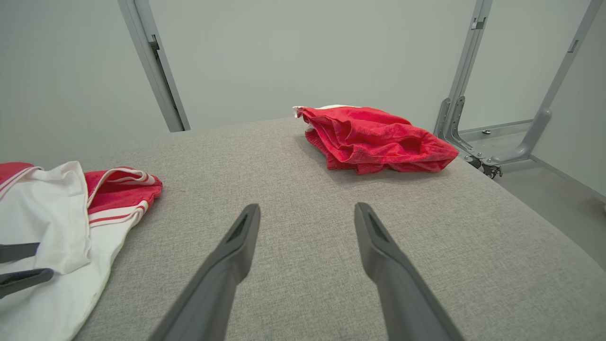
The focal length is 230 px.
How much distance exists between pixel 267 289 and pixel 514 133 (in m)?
1.479

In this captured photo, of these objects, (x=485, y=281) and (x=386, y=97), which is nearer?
(x=485, y=281)

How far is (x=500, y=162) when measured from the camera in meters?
0.851

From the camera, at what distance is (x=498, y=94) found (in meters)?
0.968

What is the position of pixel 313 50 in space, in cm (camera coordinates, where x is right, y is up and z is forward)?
(3.3, 42.5, 71.1)

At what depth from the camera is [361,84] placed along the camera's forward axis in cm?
80.7

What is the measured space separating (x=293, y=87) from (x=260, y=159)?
53.1 cm

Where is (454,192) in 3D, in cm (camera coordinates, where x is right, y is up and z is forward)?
(17.2, -0.3, 26.2)

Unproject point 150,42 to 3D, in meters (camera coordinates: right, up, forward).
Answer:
(-0.405, 0.392, 0.607)

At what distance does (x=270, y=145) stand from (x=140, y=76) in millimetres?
557

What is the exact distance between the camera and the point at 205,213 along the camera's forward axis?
0.763 feet

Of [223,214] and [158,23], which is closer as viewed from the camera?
[223,214]

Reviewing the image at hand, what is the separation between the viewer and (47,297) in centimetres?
16.8

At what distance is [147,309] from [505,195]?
1.197 feet

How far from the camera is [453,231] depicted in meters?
0.216

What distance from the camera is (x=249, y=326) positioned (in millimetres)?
156

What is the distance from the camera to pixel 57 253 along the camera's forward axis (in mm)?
197

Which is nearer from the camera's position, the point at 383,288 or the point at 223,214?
the point at 383,288

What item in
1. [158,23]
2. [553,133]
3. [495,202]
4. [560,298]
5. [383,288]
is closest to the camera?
[383,288]

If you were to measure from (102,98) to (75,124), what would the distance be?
0.399ft

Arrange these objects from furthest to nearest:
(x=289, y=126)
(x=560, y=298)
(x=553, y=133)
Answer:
(x=553, y=133)
(x=289, y=126)
(x=560, y=298)

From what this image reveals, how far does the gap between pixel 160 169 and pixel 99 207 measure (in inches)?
3.65

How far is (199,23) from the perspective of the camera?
1.989ft
